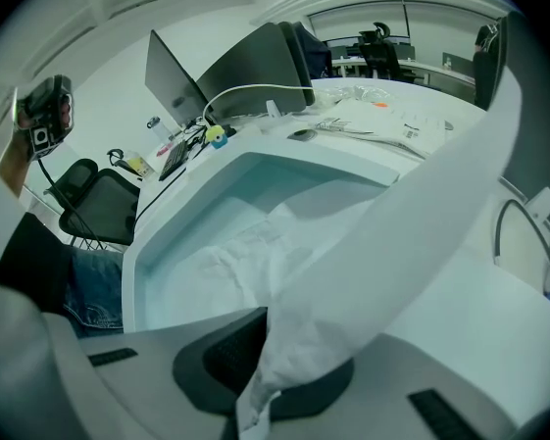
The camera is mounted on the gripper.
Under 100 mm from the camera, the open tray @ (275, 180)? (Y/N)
N.
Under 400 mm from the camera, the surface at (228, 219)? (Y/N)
Y.
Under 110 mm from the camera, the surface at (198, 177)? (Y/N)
N.
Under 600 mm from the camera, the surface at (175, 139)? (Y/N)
N.
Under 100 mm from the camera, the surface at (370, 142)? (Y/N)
N.
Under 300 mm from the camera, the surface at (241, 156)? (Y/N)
Y.
